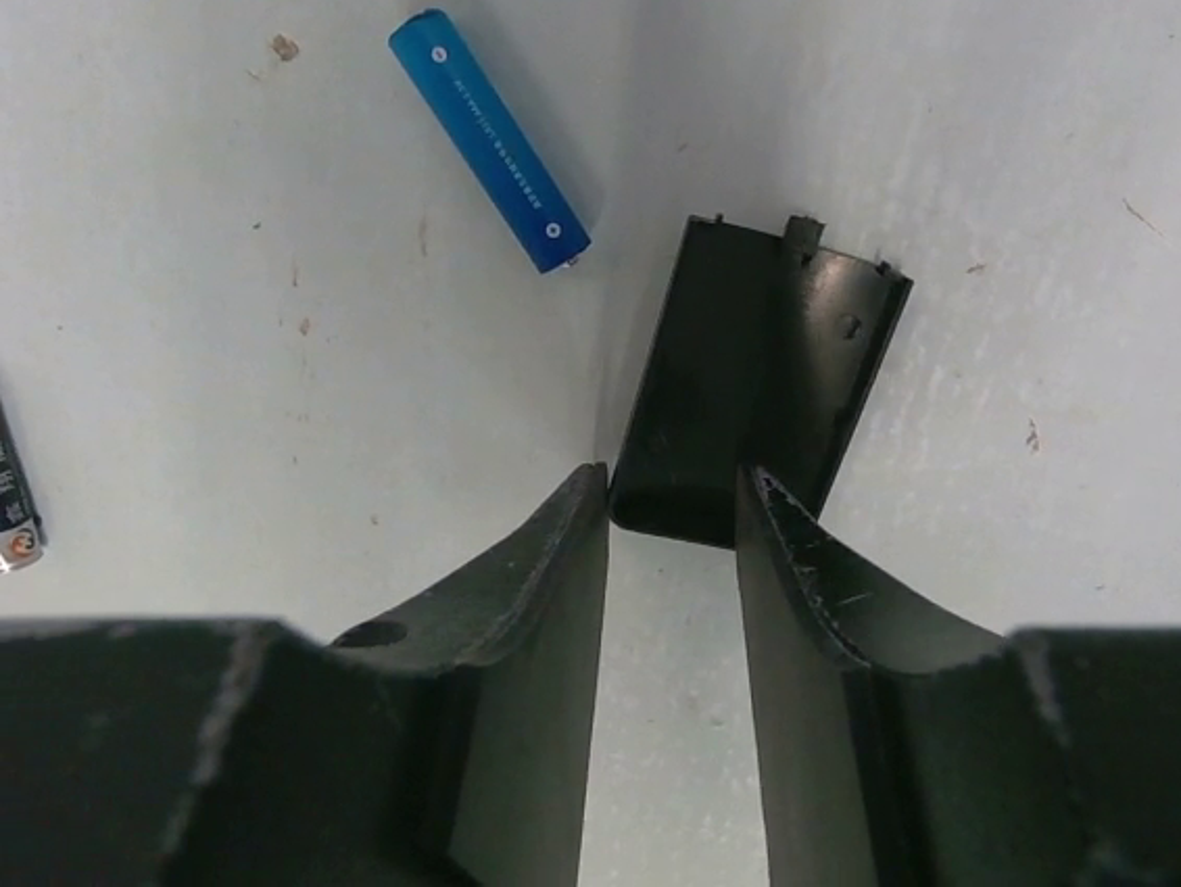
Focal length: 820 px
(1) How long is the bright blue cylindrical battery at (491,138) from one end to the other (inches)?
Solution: 1.7 in.
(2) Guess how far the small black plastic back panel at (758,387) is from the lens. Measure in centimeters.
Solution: 14.1 cm.
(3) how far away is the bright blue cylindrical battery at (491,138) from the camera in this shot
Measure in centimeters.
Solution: 12.8 cm.
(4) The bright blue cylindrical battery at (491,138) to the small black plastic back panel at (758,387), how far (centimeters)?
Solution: 6.0 cm.
